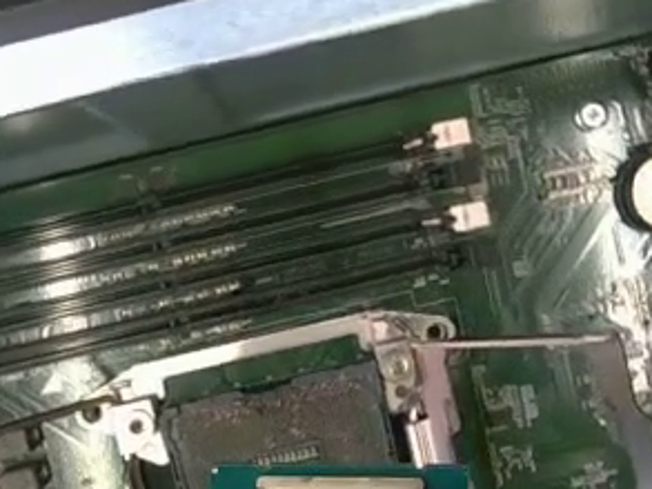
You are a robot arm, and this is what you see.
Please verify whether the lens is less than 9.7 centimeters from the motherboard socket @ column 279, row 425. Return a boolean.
false
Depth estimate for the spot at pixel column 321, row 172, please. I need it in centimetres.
23.2
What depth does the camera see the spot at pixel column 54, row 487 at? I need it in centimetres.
23.4
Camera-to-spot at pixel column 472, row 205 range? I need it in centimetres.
21.9
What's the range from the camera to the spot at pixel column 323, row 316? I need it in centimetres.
23.3
